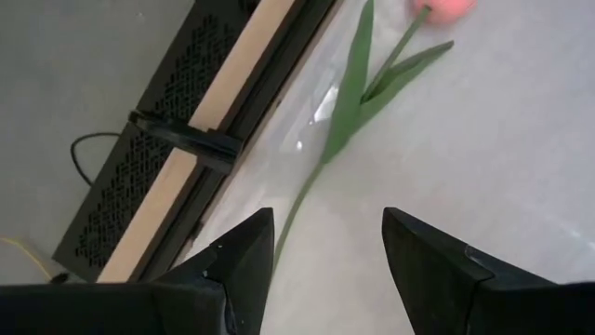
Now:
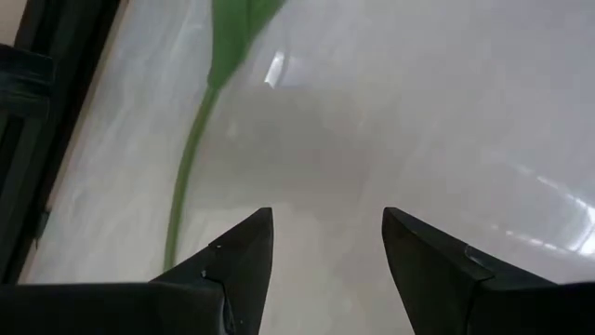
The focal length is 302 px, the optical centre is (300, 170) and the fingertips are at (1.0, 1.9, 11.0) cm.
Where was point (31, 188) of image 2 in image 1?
[201, 210]
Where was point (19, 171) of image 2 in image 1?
[200, 199]
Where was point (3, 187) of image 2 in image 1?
[189, 207]
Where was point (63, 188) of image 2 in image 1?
[215, 211]
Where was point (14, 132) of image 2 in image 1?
[205, 177]
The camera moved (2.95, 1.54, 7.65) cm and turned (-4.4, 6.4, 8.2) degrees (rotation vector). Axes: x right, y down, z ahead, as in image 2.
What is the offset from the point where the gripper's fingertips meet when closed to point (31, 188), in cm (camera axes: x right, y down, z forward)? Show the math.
Match in image 1: (201, 210)
Lens distortion: small
Without the rotation = (201, 210) rotated by (4.4, -6.4, -8.2) degrees = (169, 204)
Parallax in x = 169 − 31 = 138 px
Pixels from centre = 169 − 300 = -131 px
Depth = (focal length × move right − pixels from centre × move ahead) ÷ parallax = (302 × 2.95 − (-131) × 7.65) ÷ 138 = (890.9 − (-1002.15)) ÷ 138 = 1893.05 ÷ 138 = 13.7 cm
Right of the camera ≈ -12.4 cm
Down from the camera ≈ 0.8 cm
Offset = (right, down, depth) − fingertips = (-12.4, 0.8, 13.7) − (1.0, 1.9, 11.0) = (-13.4, -1.1, 2.7) cm
Between the fingers? no
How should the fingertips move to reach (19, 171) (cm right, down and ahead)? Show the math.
Match in image 1: (200, 199)
Lens distortion: small
Without the rotation = (200, 199) rotated by (4.4, -6.4, -8.2) degrees = (166, 193)
Parallax in x = 166 − 19 = 147 px
Pixels from centre = 166 − 300 = -134 px
Depth = (focal length × move right − pixels from centre × move ahead) ÷ parallax = (302 × 2.95 − (-134) × 7.65) ÷ 147 = (890.9 − (-1025.1)) ÷ 147 = 1916 ÷ 147 = 13.0 cm
Right of the camera = (x − centre x) × depth ÷ focal length = (19 − 300) × 13.0 ÷ 302 = -12.1 cm
Down from the camera = (y − centre y) × depth ÷ focal length = (171 − 170) × 13.0 ÷ 302 = 0.0 cm
Offset = (right, down, depth) − fingertips = (-12.1, 0.0, 13.0) − (1.0, 1.9, 11.0) = (-13.1, -1.9, 2.0) cm
Between the fingers? no
